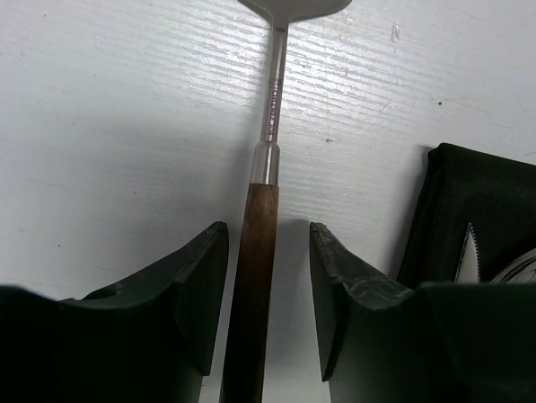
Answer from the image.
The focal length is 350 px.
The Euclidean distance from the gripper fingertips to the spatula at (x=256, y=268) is 0.034 m.
